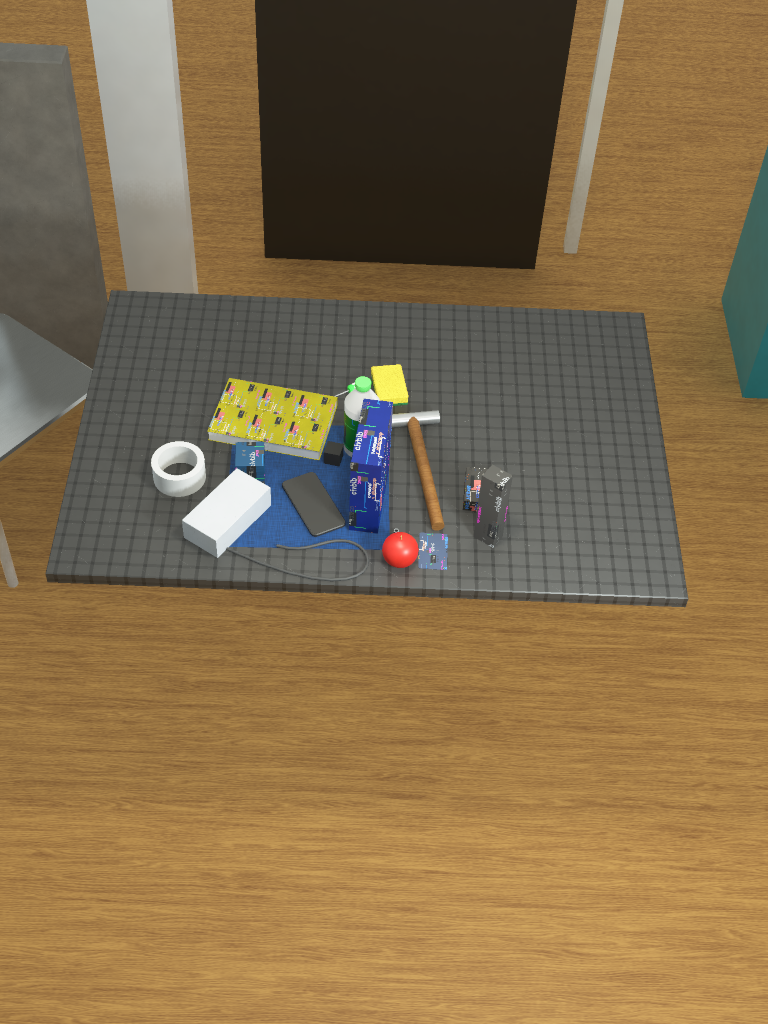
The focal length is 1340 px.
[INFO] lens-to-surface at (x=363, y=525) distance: 2.53 m
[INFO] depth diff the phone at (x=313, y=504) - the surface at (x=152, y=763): -0.64 m
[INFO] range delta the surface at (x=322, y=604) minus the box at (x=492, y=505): 1.08 m
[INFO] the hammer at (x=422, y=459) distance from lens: 2.64 m
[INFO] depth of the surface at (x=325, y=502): 2.58 m
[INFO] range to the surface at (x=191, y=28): 5.32 m
